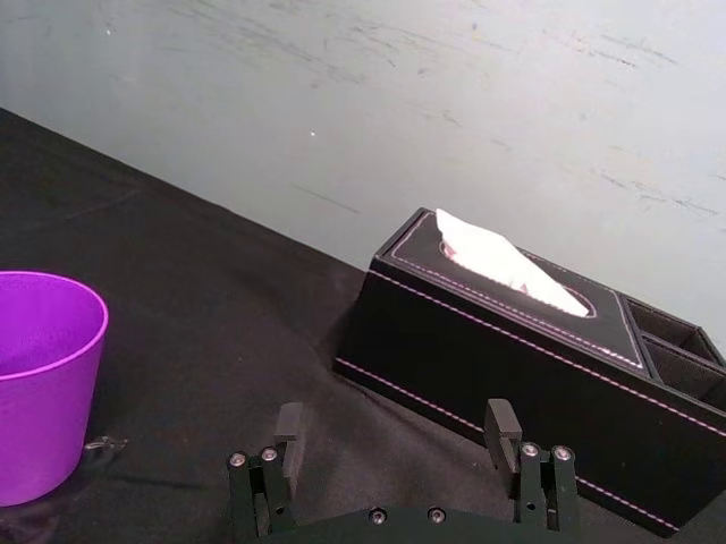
camera distance: point column 598, row 306 less than point column 149, row 380? True or false? Answer: false
Which one is more in the foreground, point column 136, row 189 or point column 632, row 287? Tell me briefly. Answer: Going with point column 136, row 189.
For the log: distance between point column 632, row 287 and point column 415, row 307? I need it in centimetres. Tell me briefly. Answer: About 48.1 cm, straight-line.
What depth does the camera see point column 415, row 307 at? I need it in centimetres. Tell me briefly. Answer: Maybe 27.3 cm.
